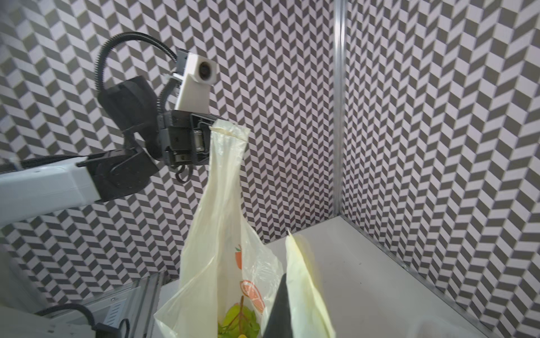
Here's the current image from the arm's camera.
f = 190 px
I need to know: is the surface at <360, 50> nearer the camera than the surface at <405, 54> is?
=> No
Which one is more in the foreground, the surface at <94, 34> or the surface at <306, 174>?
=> The surface at <94, 34>
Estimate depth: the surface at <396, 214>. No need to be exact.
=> 61 centimeters
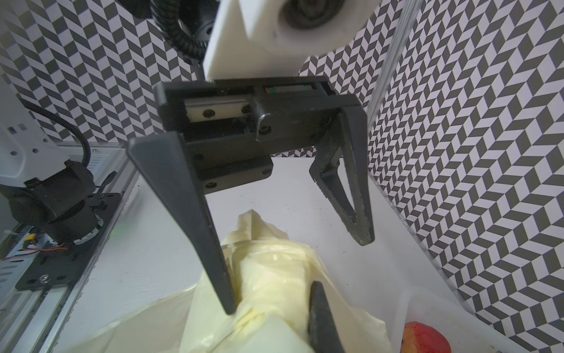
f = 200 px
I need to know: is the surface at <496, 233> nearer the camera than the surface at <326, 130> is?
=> No
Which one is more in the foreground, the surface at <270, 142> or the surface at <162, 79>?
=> The surface at <270, 142>
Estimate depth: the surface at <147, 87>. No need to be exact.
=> 54 centimeters
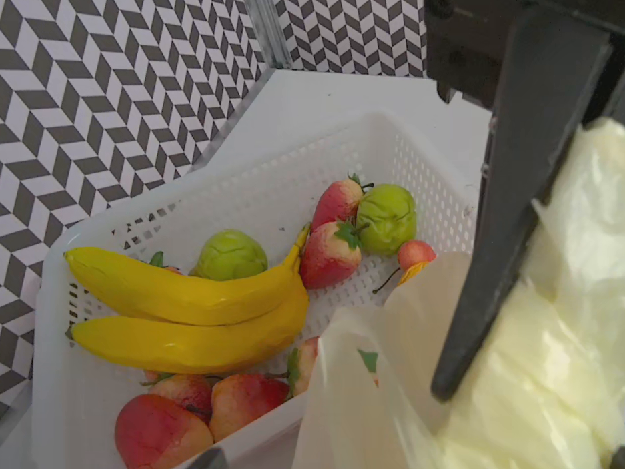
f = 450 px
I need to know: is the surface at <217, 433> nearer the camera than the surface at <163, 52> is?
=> Yes
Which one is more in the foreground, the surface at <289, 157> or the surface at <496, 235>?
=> The surface at <496, 235>
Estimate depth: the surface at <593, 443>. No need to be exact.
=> 7 centimeters
